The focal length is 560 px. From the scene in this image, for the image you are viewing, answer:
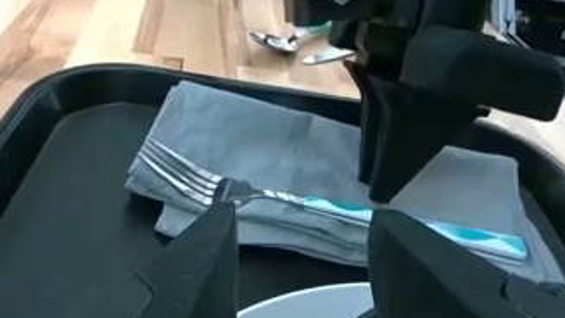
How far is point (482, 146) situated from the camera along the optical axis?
0.417m

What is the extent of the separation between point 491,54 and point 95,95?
0.848 feet

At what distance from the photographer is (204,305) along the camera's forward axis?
0.071 meters

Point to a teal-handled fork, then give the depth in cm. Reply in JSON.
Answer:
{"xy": [301, 206], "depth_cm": 31.6}

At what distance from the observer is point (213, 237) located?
0.293ft

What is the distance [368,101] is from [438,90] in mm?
100

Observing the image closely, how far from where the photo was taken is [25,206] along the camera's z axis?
0.289 metres

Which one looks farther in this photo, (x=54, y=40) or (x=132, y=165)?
(x=54, y=40)

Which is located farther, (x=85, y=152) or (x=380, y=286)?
(x=85, y=152)

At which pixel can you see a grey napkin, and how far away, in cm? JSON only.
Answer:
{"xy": [249, 151], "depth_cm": 35.2}

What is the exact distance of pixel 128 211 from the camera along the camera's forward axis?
0.992 ft

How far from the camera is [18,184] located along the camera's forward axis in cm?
29.9

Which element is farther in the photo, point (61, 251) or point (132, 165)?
point (132, 165)

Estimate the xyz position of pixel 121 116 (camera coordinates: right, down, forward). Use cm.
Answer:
(-10.9, -2.9, 37.1)

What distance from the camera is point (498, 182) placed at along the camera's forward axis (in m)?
0.373

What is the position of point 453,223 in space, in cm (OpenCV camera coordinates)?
(9.9, 3.7, 33.3)

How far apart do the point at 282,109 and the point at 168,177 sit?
11.0 cm

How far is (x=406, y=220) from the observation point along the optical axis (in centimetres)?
10.0

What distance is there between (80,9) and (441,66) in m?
0.374
